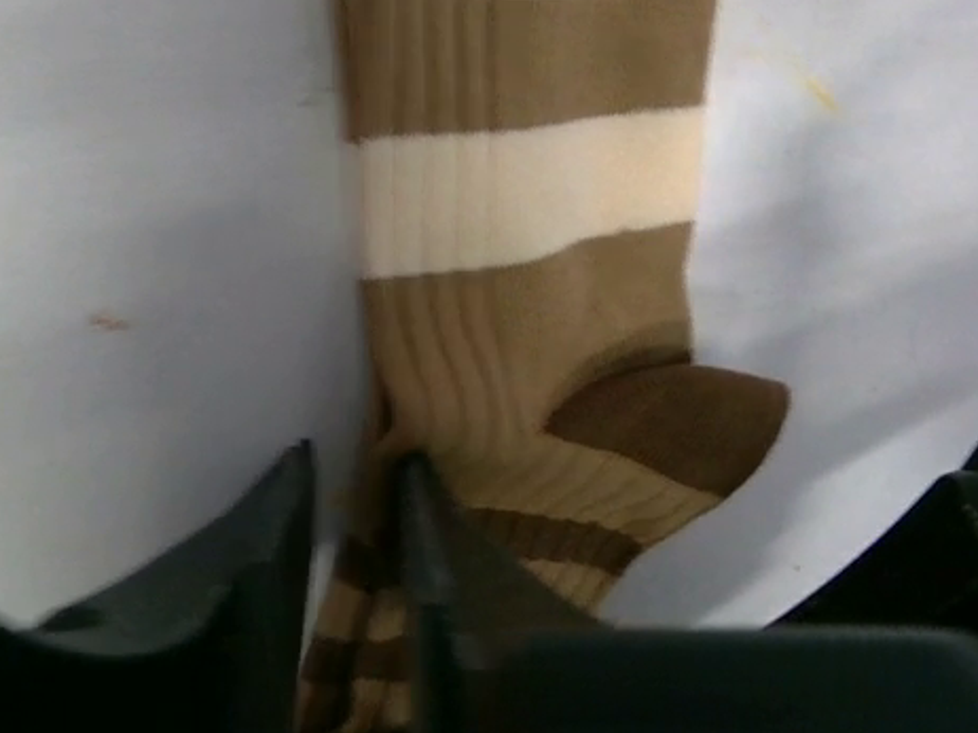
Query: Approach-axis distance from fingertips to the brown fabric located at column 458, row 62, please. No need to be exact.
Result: 2 inches
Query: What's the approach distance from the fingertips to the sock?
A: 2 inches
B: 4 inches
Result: A
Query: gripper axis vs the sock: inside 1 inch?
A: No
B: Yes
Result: A
